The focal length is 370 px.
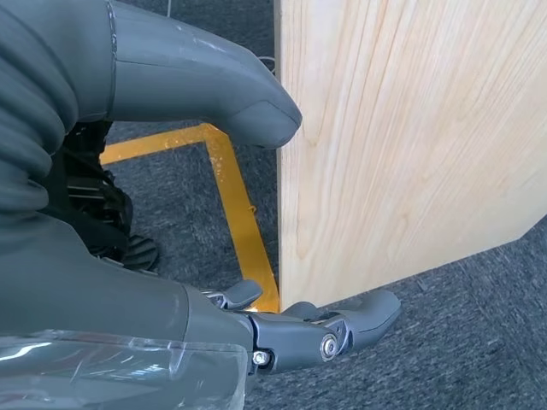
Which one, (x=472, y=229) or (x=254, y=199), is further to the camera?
(x=254, y=199)

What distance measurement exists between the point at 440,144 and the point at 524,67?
0.10m

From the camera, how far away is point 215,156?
3.151 ft

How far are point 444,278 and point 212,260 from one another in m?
0.50

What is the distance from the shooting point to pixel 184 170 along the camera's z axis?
3.086 feet

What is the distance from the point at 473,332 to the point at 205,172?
697 mm

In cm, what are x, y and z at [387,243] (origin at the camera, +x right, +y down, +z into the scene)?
(18.2, 6.2, 57.4)

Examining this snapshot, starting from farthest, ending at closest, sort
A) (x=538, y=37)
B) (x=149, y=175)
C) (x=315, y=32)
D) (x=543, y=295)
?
1. (x=149, y=175)
2. (x=543, y=295)
3. (x=538, y=37)
4. (x=315, y=32)

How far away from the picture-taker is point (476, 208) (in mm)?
575

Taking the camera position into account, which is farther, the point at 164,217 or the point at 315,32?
the point at 164,217

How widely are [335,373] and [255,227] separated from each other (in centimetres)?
35.0

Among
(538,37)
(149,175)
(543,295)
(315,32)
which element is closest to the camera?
(315,32)

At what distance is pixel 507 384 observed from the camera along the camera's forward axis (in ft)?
2.10

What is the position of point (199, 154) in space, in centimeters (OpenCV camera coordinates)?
(-18.8, -13.1, 96.7)

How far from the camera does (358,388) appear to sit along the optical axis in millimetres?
652

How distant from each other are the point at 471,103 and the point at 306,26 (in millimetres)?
207

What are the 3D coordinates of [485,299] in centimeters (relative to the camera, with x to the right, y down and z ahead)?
(44.1, 19.7, 73.0)

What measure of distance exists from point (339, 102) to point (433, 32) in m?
0.09

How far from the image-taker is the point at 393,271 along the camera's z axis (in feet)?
2.29

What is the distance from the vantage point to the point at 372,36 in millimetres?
254

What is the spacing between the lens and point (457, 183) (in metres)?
0.48

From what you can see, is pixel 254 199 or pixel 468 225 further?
pixel 254 199

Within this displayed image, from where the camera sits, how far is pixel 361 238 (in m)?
0.53
